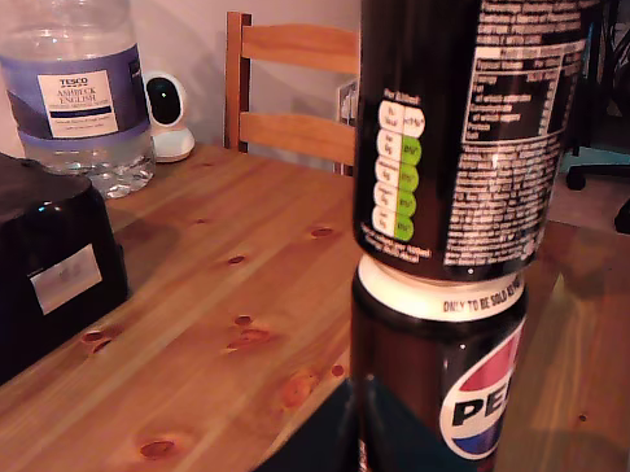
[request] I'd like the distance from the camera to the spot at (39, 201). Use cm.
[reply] 48.7 cm
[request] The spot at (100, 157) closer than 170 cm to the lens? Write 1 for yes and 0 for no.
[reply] 1
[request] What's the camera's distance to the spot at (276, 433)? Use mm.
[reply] 423 mm
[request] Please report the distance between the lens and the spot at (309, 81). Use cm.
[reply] 135.7 cm
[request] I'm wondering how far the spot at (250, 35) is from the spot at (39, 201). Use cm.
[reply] 53.8 cm
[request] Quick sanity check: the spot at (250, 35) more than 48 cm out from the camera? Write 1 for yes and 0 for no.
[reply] 1
